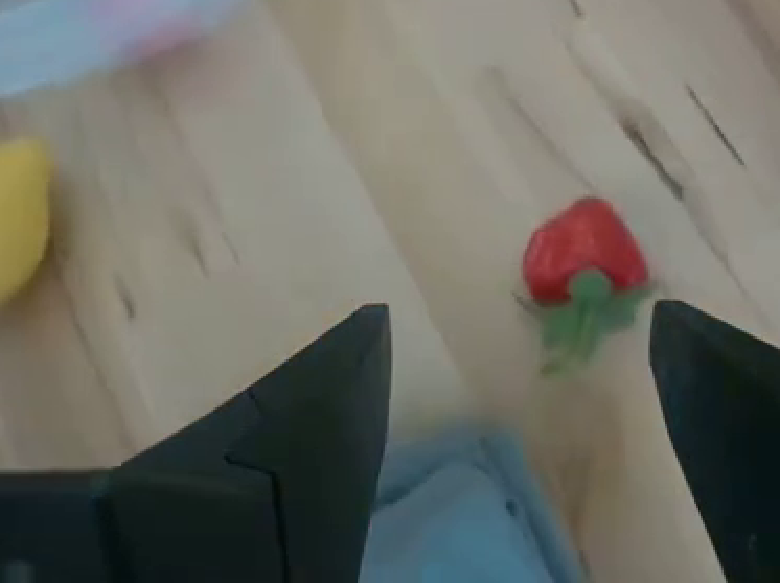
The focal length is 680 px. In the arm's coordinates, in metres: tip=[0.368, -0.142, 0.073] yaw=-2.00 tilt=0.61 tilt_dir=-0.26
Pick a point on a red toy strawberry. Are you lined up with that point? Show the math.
Red toy strawberry: pixel (584, 266)
Spot straight below the gripper: (533, 346)
Offset right in the image: about 0.014 m
Offset up in the image: about 0.018 m
Image right, in the arm's axes = (cos(yaw), sin(yaw)) = (cos(-2.00), sin(-2.00)) = (-0.416, -0.909)
Image up, in the arm's axes = (-sin(yaw), cos(yaw)) = (0.909, -0.416)
Move = offset right * image right + offset up * image up = 0.014 * (-0.416, -0.909) + 0.018 * (0.909, -0.416) = (0.011, -0.020) m
New position = tip + move = (0.368, -0.142) + (0.011, -0.020) = (0.379, -0.162) m
Length of the move = sqrt(0.011^2 + (-0.020)^2) = 0.023 m
Lined up (within 0.02 m)? 0.023 >= 0.02, so no
